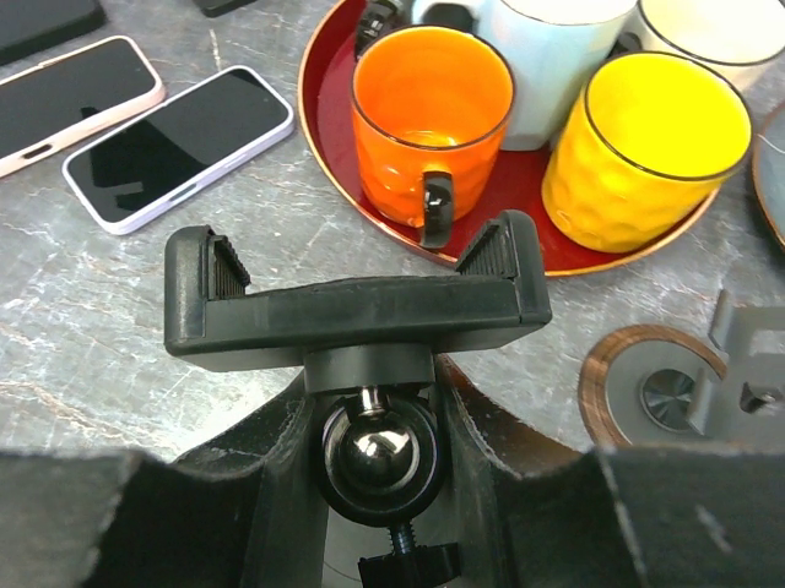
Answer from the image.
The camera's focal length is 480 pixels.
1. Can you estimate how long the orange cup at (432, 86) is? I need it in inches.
4.4 inches
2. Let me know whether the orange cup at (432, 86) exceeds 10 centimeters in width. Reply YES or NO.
NO
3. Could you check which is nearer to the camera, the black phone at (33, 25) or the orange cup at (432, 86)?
The orange cup
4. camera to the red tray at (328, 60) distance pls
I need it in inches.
14.5 inches
